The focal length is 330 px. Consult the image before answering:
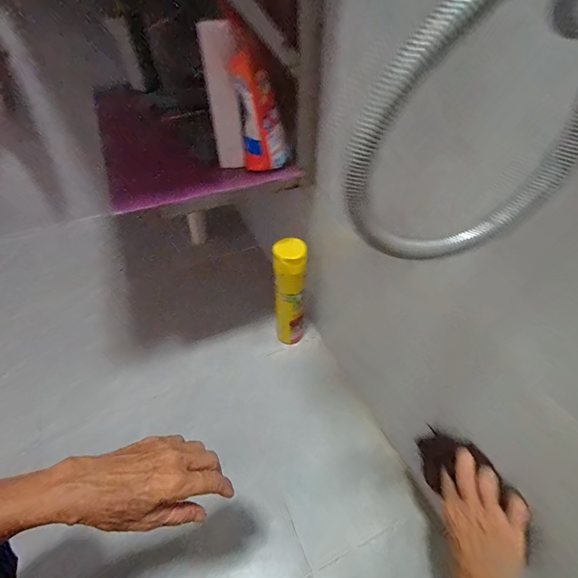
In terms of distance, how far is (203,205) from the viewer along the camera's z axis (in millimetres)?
964

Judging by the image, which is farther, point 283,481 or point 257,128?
point 283,481

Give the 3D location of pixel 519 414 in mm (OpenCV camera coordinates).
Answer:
(380, 208, 550)

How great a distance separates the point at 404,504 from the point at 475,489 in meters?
0.227

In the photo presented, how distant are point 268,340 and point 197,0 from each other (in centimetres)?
62.8

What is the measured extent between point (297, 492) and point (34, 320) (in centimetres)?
85.6

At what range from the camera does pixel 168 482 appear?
287 millimetres

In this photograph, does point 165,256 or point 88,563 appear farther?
point 165,256

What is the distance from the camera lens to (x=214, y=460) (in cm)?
33.5

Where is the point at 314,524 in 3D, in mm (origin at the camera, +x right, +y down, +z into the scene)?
(43, 400, 566)

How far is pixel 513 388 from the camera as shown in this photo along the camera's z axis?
0.564 metres

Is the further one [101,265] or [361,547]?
[101,265]

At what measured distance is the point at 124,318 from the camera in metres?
1.026

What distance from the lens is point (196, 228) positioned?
3.262ft

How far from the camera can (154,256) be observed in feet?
3.302

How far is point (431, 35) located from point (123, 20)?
412mm

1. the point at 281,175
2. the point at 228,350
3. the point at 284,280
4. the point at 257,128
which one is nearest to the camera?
the point at 257,128

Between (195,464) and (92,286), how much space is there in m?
0.830

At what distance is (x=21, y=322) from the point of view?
93.3 centimetres

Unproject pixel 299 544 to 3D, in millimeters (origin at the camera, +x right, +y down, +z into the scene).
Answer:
(18, 420, 548)

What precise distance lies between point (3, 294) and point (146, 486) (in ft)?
3.140

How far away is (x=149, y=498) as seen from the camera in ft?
0.918

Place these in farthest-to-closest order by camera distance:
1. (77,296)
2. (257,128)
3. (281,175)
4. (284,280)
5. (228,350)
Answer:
1. (77,296)
2. (228,350)
3. (284,280)
4. (281,175)
5. (257,128)
